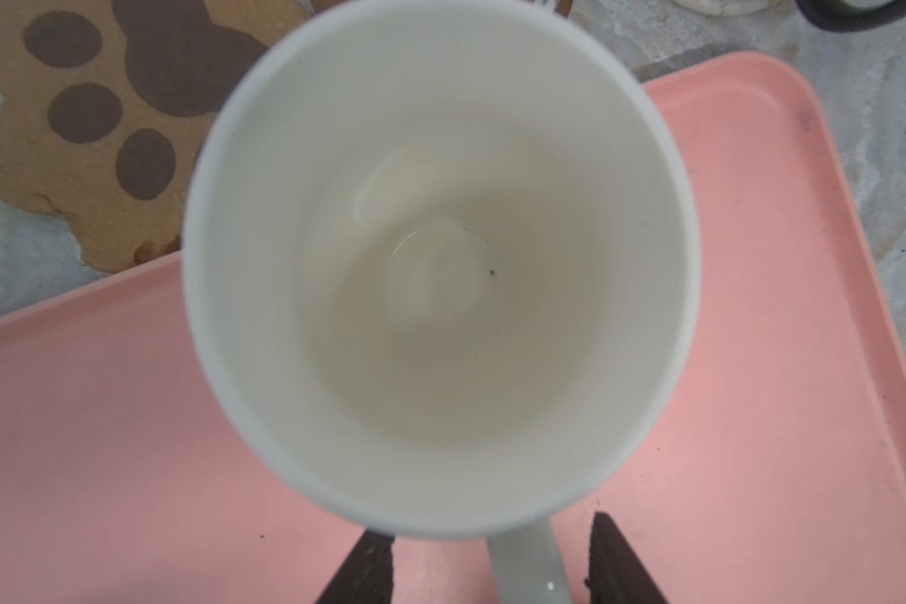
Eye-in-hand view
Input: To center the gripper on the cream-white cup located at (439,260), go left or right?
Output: Left.
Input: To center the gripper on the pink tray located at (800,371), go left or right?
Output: Right.
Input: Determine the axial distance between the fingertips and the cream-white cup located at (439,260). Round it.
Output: 8 centimeters.
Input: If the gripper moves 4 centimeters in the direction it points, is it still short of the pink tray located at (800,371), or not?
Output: Yep.
